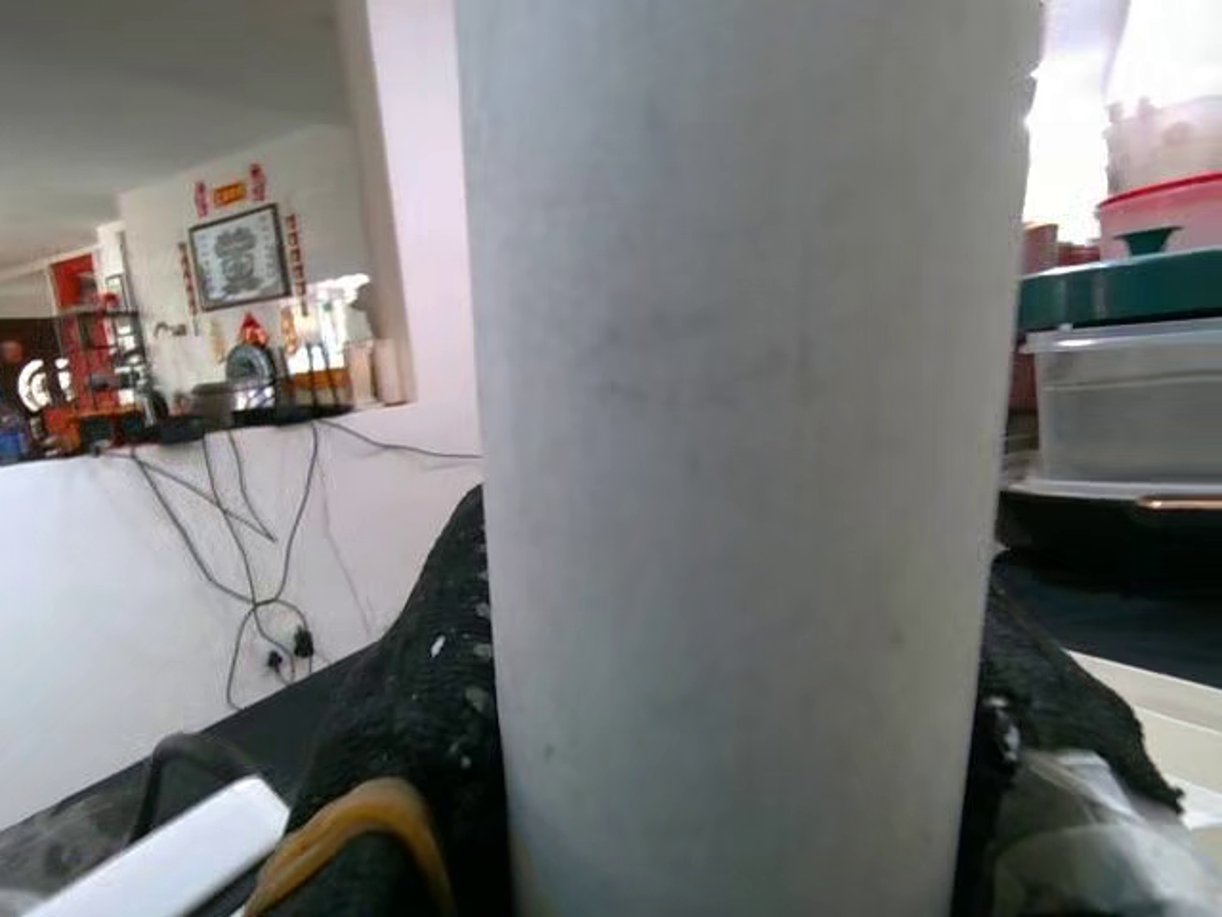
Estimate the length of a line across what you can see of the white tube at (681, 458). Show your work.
Actual size ~ 4.0 cm
Opposite edges: (487, 458), (997, 458)
Apparent size = 997 - 487 = 510 px
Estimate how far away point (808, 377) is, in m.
0.053
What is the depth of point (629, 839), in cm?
5.4
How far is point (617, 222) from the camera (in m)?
0.053
